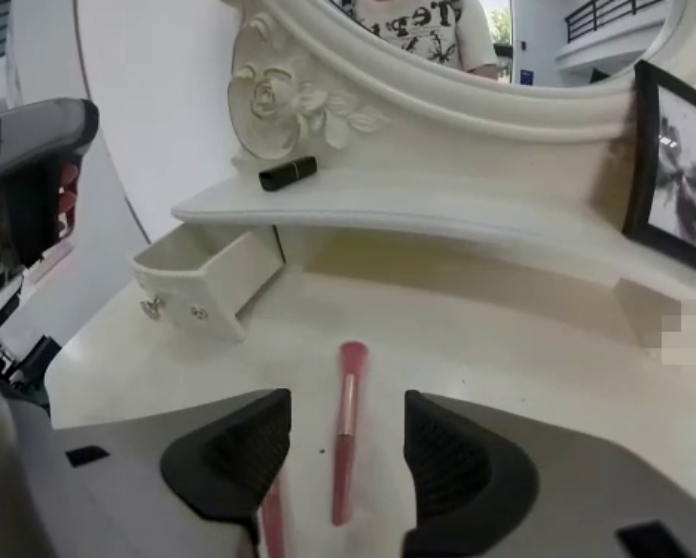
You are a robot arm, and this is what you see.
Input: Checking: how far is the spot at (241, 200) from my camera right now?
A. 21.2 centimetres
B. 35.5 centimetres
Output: A
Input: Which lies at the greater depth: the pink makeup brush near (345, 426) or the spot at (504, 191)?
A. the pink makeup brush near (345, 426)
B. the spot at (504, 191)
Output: B
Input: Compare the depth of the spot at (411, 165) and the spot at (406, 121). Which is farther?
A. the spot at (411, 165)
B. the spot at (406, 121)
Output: A
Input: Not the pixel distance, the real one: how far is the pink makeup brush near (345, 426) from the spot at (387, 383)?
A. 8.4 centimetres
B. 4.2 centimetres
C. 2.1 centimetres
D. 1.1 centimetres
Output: B
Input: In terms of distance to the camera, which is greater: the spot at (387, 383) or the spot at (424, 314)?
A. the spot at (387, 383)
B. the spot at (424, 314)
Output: B
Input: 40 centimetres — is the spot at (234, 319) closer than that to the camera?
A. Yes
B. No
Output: A
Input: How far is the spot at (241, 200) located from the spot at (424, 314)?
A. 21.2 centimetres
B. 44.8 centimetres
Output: A
